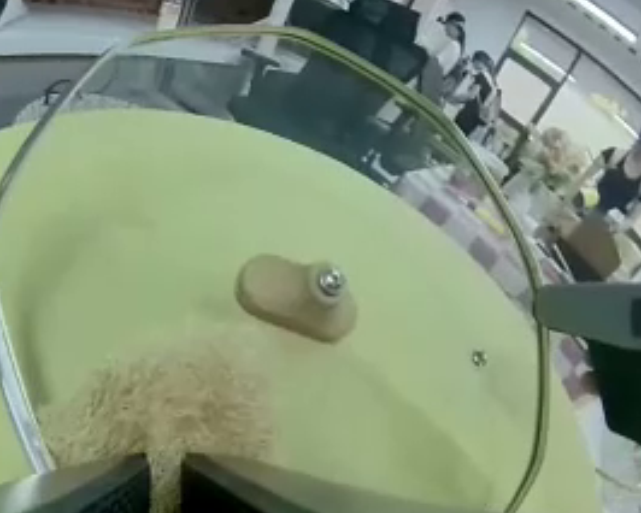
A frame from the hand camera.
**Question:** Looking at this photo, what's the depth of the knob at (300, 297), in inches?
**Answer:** It's about 7.7in away.

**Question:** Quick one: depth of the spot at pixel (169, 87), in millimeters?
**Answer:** 1955mm.

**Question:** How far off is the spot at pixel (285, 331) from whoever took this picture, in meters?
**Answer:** Maybe 0.206m.

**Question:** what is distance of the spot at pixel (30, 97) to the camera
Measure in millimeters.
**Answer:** I'd say 1216mm.

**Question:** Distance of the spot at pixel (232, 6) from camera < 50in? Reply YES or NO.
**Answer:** NO.

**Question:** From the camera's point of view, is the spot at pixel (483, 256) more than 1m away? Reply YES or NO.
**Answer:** NO.

